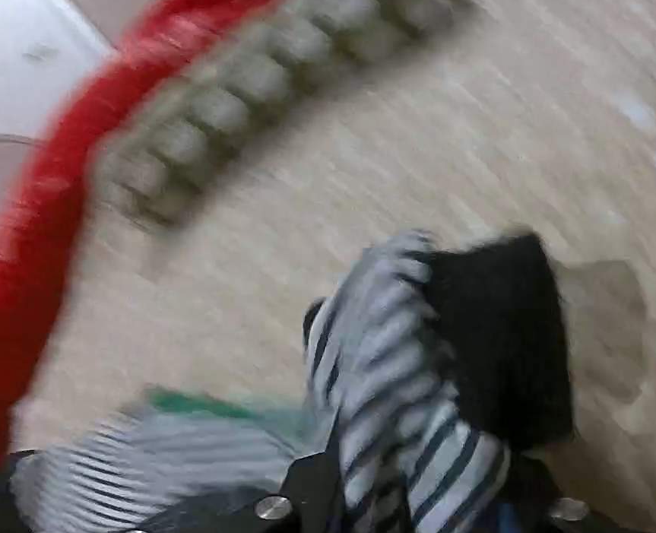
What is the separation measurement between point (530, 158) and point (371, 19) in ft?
0.738

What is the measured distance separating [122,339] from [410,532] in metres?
0.397

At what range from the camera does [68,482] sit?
0.882ft

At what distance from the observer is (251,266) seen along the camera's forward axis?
12.73 inches

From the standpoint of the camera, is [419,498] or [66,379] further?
[66,379]

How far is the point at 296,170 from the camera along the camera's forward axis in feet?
1.237

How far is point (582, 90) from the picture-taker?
8.13 inches

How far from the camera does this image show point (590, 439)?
4.72 inches

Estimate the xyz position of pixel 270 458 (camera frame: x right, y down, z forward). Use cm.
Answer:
(-2.5, 7.5, 17.4)

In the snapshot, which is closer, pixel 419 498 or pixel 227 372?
pixel 419 498

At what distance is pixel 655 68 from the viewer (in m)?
0.179

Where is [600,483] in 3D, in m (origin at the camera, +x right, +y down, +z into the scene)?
(0.078, 0.064, 0.109)

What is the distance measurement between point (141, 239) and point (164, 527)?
0.454 metres

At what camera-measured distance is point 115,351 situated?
1.351 feet

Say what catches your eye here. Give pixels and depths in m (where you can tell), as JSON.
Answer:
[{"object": "black cuff", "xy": [508, 337]}, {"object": "pants", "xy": [394, 382], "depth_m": 0.096}, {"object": "red blanket", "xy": [44, 200], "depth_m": 0.615}]

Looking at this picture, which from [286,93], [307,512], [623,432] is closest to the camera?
[307,512]

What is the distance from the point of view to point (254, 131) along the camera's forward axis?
0.434 m

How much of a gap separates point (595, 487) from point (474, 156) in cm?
17.9
